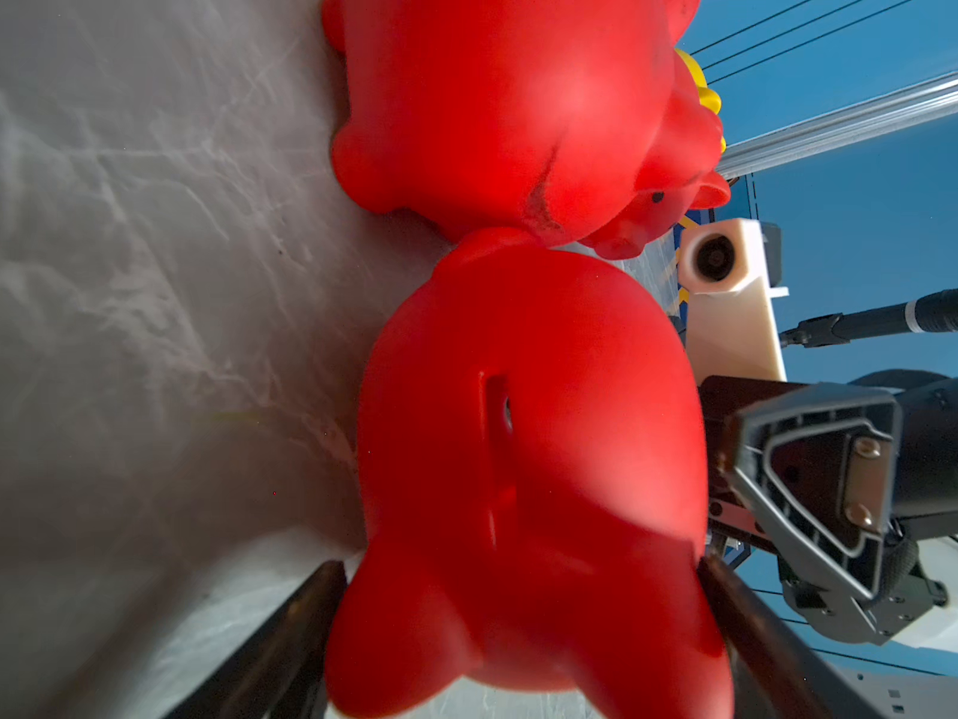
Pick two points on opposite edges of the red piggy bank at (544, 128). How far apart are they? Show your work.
True size ≈ 12.4 cm
Edges: (342, 128), (721, 128)
Apparent size = 721 − 342 = 379 px
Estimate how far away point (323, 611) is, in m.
0.081
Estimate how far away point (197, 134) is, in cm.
10.2
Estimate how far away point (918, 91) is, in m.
0.667
